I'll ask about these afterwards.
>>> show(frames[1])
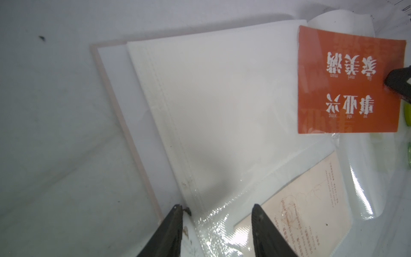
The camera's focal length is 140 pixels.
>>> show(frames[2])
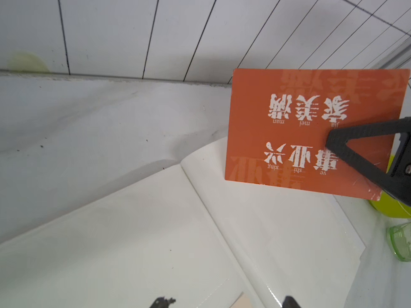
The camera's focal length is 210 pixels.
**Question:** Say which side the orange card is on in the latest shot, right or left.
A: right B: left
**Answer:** A

